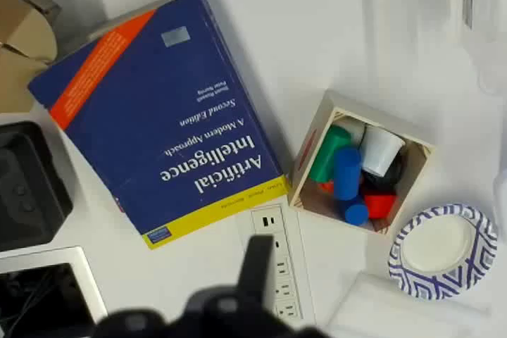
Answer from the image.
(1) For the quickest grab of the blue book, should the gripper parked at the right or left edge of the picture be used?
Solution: left
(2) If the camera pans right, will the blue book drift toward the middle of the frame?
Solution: no
